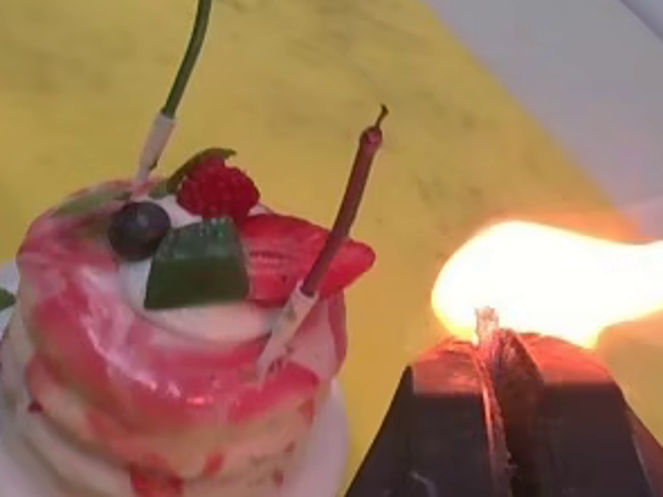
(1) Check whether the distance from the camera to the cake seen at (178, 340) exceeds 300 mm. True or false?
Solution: false
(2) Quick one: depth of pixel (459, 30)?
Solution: 56.9 cm
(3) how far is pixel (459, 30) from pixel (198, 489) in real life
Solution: 41.7 cm
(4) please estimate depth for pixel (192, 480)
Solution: 22.0 cm
